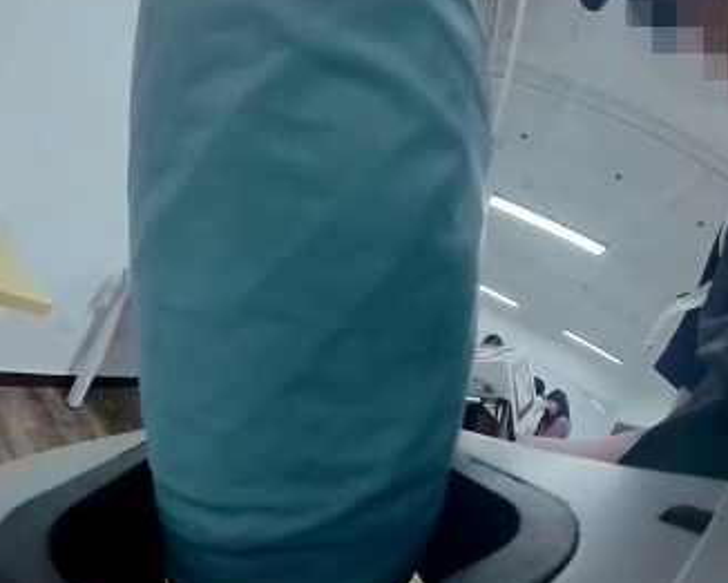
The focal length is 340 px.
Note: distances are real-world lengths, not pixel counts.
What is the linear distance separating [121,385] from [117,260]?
889mm

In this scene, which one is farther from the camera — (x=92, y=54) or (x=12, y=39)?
(x=92, y=54)

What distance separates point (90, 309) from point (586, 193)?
432.9cm

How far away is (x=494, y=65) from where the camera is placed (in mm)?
2161

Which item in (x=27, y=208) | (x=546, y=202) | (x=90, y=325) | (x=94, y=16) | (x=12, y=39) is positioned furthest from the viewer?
(x=546, y=202)

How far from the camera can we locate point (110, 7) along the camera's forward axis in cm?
70.3

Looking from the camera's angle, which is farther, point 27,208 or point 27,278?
point 27,208

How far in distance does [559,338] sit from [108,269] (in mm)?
6764

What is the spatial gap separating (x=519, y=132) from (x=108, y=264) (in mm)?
3676

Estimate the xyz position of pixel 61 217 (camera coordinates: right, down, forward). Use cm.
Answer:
(-115.0, -27.1, 94.9)

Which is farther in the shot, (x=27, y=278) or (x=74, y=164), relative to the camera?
(x=74, y=164)

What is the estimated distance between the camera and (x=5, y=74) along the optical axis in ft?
1.716

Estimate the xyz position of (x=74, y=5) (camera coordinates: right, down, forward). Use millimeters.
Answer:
(-871, -920, 594)

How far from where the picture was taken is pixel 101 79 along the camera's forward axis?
82.6 cm

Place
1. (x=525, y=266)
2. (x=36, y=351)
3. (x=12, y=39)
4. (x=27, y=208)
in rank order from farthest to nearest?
(x=525, y=266), (x=36, y=351), (x=27, y=208), (x=12, y=39)

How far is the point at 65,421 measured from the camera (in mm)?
1134

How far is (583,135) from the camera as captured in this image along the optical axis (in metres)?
2.724

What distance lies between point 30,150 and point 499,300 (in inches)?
265.13

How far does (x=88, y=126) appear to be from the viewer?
2.868 feet

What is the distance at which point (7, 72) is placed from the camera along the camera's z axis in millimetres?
525

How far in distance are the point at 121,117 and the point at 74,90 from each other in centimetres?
22.7

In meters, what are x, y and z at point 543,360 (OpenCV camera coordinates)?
(3.272, 1.265, 6.046)

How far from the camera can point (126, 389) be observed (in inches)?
67.42
